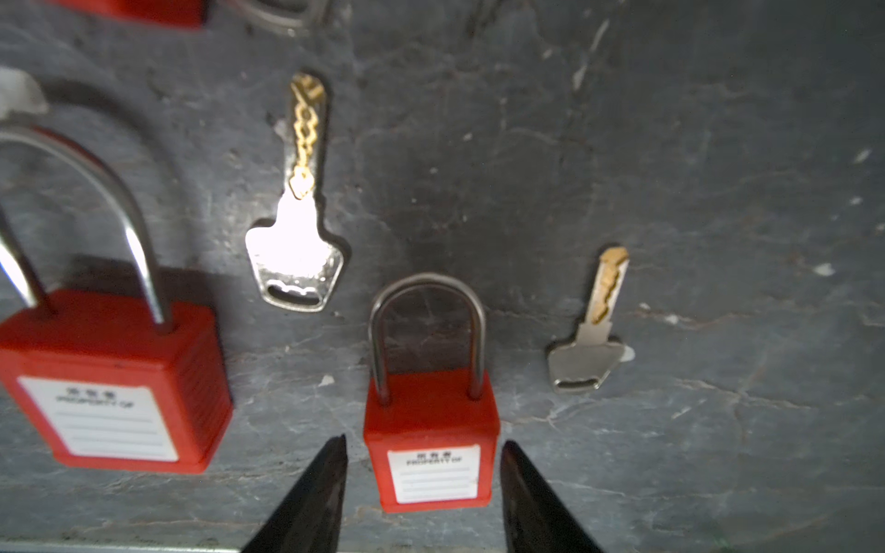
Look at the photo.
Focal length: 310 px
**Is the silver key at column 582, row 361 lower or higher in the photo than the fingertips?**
higher

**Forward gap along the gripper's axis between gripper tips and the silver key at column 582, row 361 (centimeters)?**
1.6

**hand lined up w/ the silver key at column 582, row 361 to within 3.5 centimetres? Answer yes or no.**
no

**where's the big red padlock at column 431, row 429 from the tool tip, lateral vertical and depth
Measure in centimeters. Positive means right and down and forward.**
0.3, -1.4, -0.3

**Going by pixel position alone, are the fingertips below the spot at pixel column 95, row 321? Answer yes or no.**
yes

